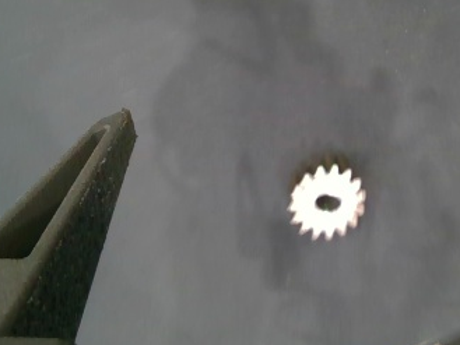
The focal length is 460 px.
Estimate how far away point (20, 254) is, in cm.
8.2
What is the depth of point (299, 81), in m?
0.251
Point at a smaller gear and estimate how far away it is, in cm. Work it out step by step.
Position in the image: (326, 207)
Edges: (291, 202), (364, 202)
Span in pixels = 364 − 291 = 73 px
Actual span ≈ 4.0 cm
Distance from the camera = focal length × actual span ÷ span in pixels = 460 × 4.0 ÷ 73 = 25.2 cm
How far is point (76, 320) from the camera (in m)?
0.090
